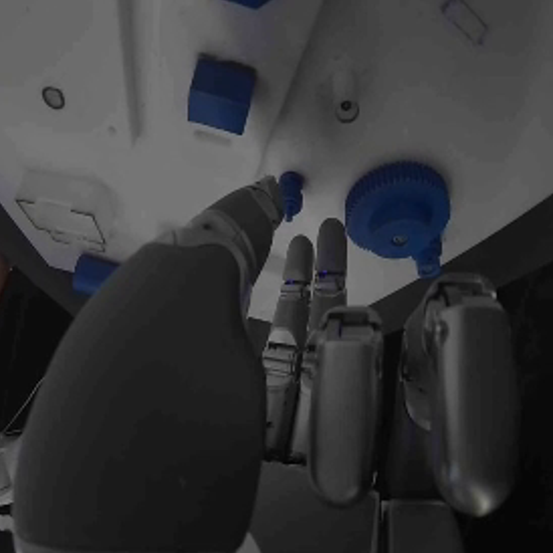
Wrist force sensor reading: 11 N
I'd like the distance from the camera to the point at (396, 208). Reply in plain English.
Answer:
The depth is 134 mm.
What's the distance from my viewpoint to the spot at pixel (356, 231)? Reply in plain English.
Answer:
It's about 157 mm away.
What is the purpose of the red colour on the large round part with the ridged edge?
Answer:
The part is blue, not red.
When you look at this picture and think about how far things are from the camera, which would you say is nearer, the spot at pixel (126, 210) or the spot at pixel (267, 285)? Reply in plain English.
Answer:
The spot at pixel (126, 210).
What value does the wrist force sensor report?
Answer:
11 N
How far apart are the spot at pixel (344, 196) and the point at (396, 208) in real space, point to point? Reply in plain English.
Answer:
About 32 mm, straight-line.
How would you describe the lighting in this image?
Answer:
The image is dim and underexposed, with dark areas around the lower edges.
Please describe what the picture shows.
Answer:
A grey robotic hand reaches toward a pale surface on which several blue parts are mounted, including a round one with a ridged edge.
